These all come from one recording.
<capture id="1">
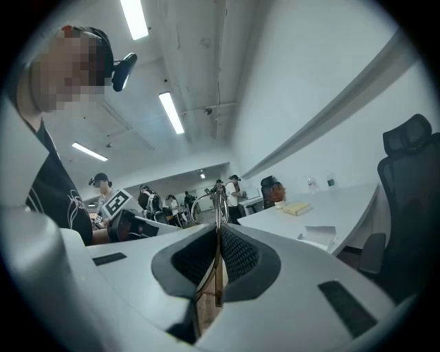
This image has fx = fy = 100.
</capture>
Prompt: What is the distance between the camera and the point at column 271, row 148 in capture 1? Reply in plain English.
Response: It's 4.9 ft away.

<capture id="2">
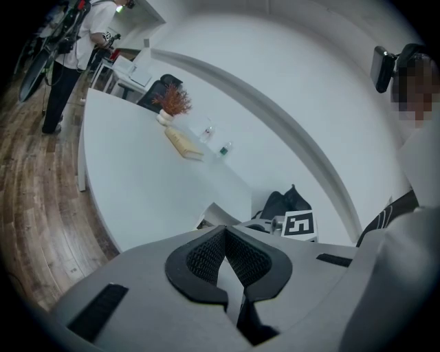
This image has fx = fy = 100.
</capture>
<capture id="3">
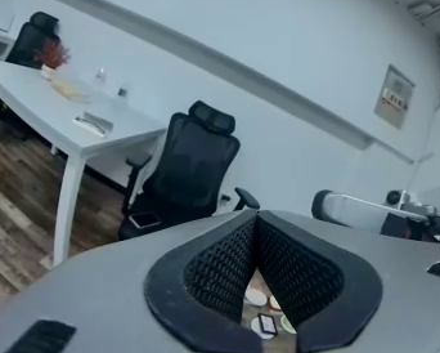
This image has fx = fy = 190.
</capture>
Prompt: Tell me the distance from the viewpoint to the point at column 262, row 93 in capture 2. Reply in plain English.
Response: About 2.4 ft.

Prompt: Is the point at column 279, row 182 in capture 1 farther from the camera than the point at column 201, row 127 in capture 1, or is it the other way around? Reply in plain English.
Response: It's the point at column 201, row 127 in capture 1.

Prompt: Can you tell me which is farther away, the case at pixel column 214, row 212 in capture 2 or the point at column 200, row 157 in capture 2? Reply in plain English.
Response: The point at column 200, row 157 in capture 2, I'd say.

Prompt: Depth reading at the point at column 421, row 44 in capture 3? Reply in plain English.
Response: Somewhere near 3.6 ft.

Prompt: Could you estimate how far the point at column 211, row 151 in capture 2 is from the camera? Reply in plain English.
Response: Maybe 3.5 ft.

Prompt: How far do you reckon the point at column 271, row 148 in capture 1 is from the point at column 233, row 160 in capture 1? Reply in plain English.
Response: Approximately 6.9 ft.

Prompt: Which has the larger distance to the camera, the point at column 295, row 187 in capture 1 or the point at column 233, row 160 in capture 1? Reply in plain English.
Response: My answer is the point at column 233, row 160 in capture 1.

